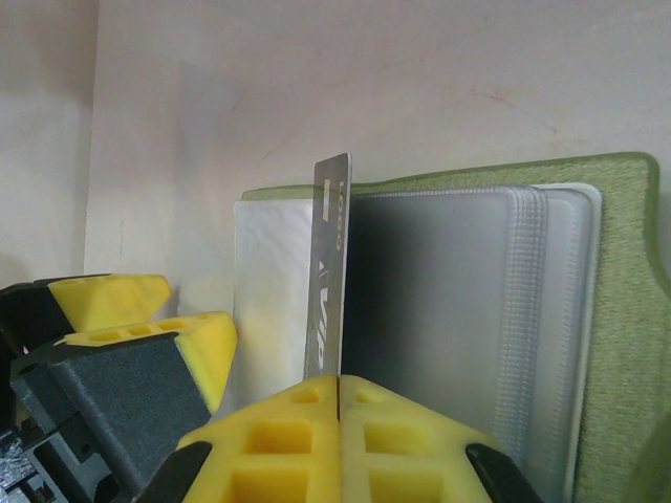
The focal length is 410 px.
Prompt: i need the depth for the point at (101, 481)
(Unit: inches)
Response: About 5.5 inches.

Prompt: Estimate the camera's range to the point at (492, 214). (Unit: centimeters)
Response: About 9.0 centimeters.

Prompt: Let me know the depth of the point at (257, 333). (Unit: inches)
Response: About 6.8 inches.

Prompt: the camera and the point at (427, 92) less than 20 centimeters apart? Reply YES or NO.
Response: YES.

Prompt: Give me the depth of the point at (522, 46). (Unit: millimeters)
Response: About 94 millimeters.

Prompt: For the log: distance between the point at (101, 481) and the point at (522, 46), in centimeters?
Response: About 18.3 centimeters.

